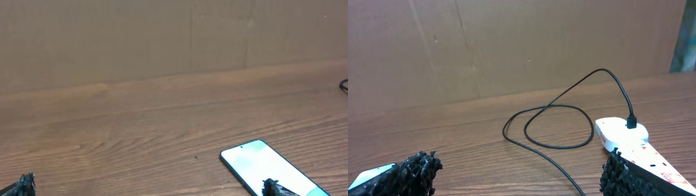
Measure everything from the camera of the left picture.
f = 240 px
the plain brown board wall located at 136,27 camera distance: 0.563 metres.
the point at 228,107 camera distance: 0.480 metres.
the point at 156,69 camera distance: 0.619 metres.
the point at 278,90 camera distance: 0.537 metres.
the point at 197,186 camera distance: 0.306 metres.
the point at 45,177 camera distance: 0.321 metres.
